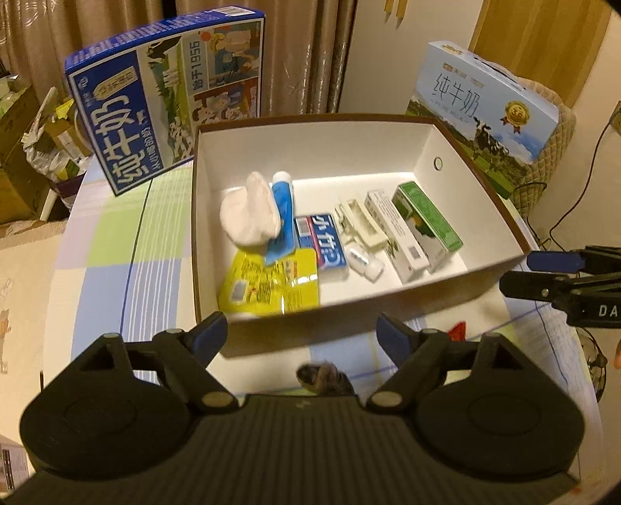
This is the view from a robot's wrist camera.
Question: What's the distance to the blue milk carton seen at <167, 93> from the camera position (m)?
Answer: approx. 0.320 metres

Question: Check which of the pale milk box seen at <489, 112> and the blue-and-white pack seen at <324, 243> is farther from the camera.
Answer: the pale milk box

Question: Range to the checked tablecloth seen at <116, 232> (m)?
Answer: approx. 0.351 metres

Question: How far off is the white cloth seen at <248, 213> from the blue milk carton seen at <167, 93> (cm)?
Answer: approx. 20.9 centimetres

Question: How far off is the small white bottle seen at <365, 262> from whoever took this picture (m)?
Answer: approx. 0.336 metres

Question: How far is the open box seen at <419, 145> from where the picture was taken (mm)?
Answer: approx. 414 millimetres

